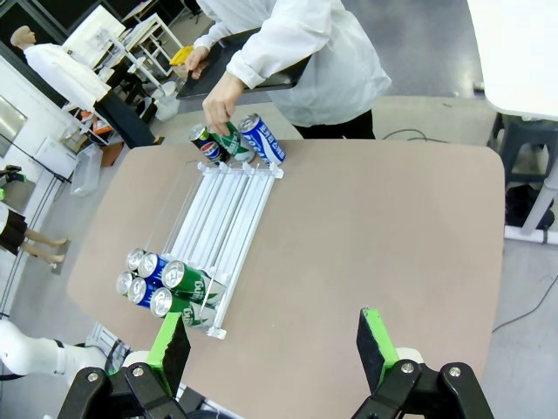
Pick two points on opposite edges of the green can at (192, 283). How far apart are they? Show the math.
Actual size ~ 5.2 cm
Endpoints: (186, 296), (199, 270)
Size in the image = sqrt((199 - 186)**2 + (296 - 270)**2) = 29 px
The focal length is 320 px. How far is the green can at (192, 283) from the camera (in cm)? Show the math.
Distance = focal length * actual size / size in the image = 320 * 5.2 / 29 = 57.4 cm
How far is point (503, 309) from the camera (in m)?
1.041
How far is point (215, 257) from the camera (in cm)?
67.7
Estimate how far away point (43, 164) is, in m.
3.299
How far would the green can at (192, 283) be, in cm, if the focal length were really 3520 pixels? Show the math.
Distance = focal length * actual size / size in the image = 3520 * 5.2 / 29 = 631.2 cm
